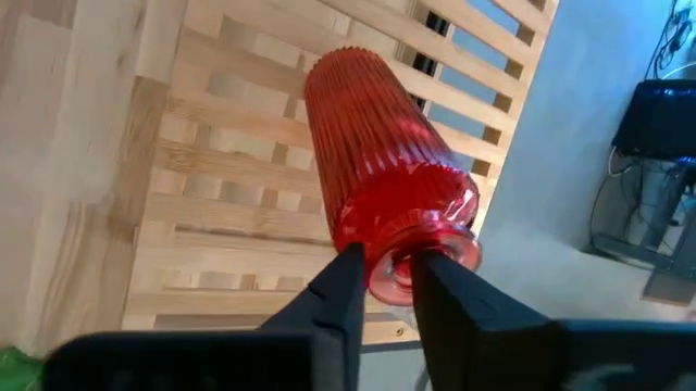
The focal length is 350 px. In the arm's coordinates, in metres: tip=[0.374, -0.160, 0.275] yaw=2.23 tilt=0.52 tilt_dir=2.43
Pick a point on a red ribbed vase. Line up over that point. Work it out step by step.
Red ribbed vase: pixel (380, 163)
Where the gripper would land: (276, 184)
Gap right in the picture: about 0.001 m
Gap up in the picture: about 0.028 m
Picture right, in the arm's axes = (cos(yaw), sin(yaw)) = (cos(2.23), sin(2.23)) = (-0.612, 0.790)
Picture up, in the arm's axes = (-sin(yaw), cos(yaw)) = (-0.790, -0.612)
Move = gap right * picture right + gap up * picture up = 0.001 * (-0.612, 0.790) + 0.028 * (-0.790, -0.612) = (-0.023, -0.016) m
Goal = tip + move = (0.374, -0.160) + (-0.023, -0.016) = (0.351, -0.176) m
Distance to move = sqrt((-0.023)^2 + (-0.016)^2) = 0.028 m
Lined up to begin with (within 0.02 m)? 0.028 >= 0.02, so no
